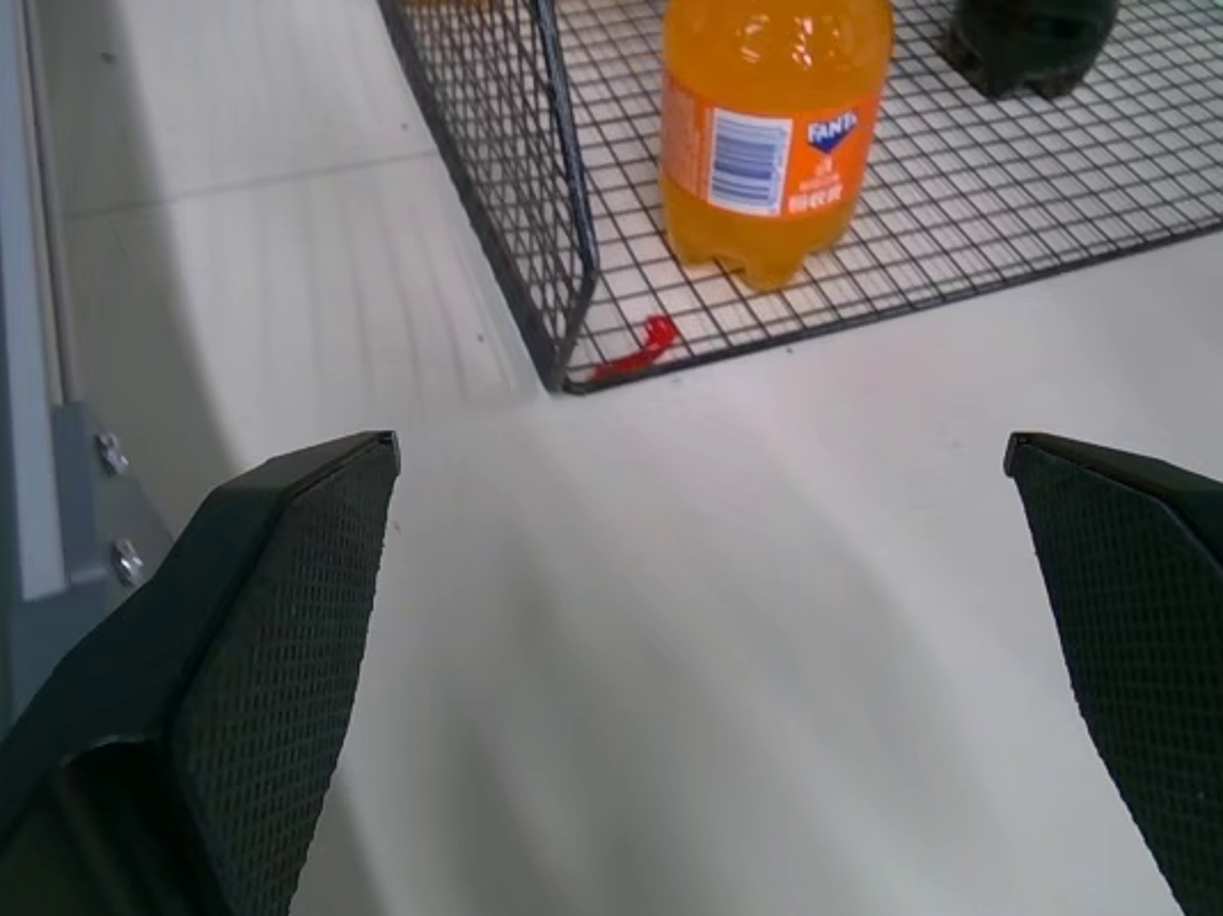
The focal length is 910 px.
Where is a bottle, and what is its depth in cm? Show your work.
Position in the image: (782, 37)
Opposite edges: (665, 50), (887, 65)
Apparent size = √((887 − 665)² + (65 − 50)²) = 223 px
True size ≈ 5.9 cm
Depth = focal length × true size ÷ apparent size = 910 × 5.9 ÷ 223 = 24.1 cm
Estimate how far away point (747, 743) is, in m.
0.193
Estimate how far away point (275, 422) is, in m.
0.240
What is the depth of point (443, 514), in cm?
22.5
